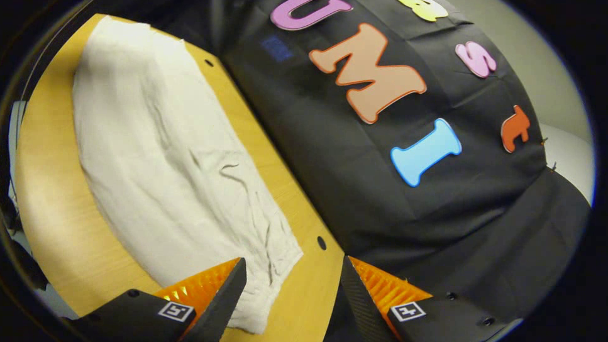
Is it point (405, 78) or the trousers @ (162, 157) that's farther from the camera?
point (405, 78)

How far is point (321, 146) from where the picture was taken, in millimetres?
712 mm

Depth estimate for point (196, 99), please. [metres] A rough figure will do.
0.42 m

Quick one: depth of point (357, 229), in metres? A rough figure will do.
0.73 m

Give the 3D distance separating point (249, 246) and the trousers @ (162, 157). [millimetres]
216 mm

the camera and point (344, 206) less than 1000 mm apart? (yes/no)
yes

